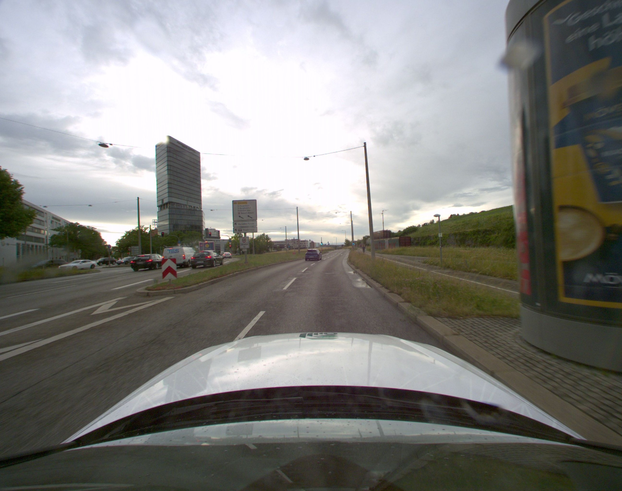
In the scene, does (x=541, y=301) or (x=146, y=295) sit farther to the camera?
(x=146, y=295)

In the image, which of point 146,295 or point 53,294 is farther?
point 53,294

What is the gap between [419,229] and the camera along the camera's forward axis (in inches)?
2300

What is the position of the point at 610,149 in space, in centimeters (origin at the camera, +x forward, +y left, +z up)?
(248, -315, 100)

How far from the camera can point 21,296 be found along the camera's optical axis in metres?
8.69

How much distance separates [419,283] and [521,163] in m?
3.72

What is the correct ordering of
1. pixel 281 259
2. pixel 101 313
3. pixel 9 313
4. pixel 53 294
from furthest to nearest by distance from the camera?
pixel 281 259 > pixel 53 294 > pixel 9 313 > pixel 101 313

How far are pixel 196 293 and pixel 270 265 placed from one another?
11367 mm

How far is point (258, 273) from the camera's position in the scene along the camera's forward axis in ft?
43.9

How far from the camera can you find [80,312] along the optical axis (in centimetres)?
555

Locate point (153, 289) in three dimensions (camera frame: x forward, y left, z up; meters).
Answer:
(7.72, 5.35, -1.50)

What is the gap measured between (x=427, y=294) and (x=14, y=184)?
29383 millimetres

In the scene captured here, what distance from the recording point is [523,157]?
3.11 m

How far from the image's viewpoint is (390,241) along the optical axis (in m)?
55.9

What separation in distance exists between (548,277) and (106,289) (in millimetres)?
12967

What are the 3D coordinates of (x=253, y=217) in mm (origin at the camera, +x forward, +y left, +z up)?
(20221, 5398, 2316)

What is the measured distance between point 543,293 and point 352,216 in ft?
219

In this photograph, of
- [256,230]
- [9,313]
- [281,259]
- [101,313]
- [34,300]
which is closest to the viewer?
[101,313]

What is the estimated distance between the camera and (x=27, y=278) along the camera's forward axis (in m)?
17.3

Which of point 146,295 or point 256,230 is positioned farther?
point 256,230

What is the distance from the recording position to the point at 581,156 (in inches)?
103

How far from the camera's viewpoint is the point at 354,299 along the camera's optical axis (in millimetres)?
6481

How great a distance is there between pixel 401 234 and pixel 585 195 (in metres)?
62.7
